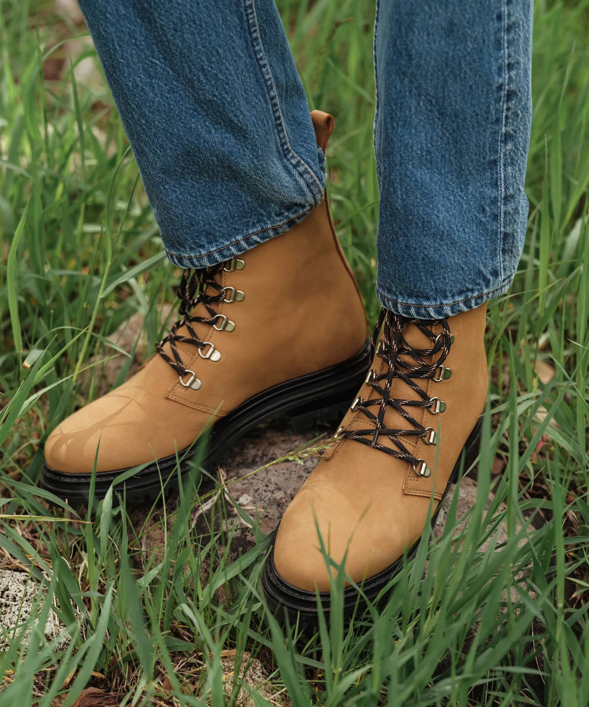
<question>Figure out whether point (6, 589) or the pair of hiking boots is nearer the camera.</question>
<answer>That would be point (6, 589).</answer>
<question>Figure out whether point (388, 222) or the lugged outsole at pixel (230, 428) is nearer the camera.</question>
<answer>That would be point (388, 222).</answer>
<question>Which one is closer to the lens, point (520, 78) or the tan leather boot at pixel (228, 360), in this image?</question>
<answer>Should be point (520, 78).</answer>
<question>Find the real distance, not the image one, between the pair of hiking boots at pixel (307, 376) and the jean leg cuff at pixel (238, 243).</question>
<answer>My estimate is 131 mm.</answer>
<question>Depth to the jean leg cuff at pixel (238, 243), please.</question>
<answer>It's about 664 mm away.</answer>
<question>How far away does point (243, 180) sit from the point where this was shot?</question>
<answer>That's 635 mm.</answer>
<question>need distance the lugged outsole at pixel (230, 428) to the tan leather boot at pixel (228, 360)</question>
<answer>Around 58 mm.</answer>
